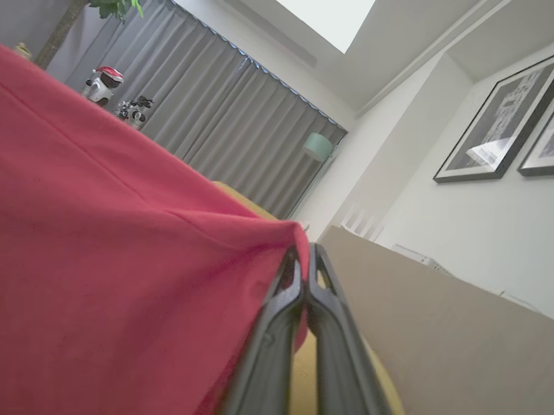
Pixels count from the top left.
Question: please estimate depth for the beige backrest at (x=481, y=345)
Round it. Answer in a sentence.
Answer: The beige backrest at (x=481, y=345) is at a depth of 41 cm.

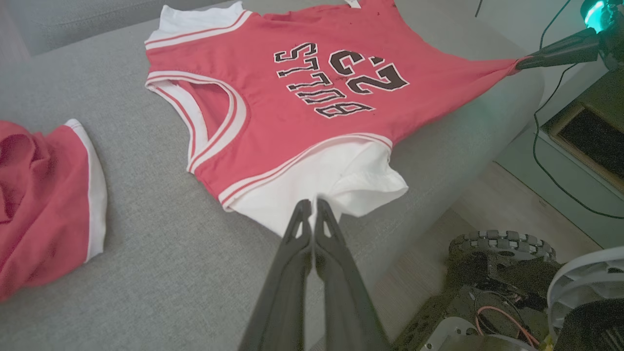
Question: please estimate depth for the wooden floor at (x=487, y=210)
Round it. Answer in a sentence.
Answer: The wooden floor at (x=487, y=210) is at a depth of 73 cm.

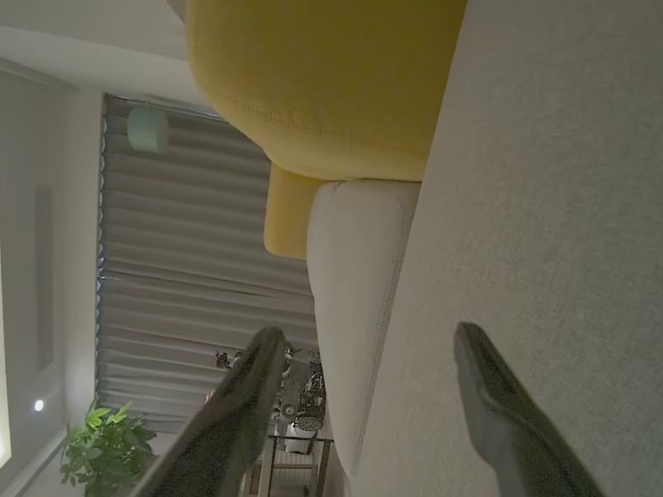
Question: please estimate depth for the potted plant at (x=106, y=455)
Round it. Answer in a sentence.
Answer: The potted plant at (x=106, y=455) is at a depth of 312 cm.

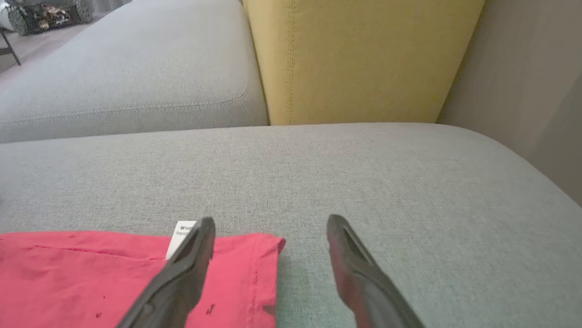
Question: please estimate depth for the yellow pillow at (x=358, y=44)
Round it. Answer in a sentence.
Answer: The yellow pillow at (x=358, y=44) is at a depth of 43 cm.

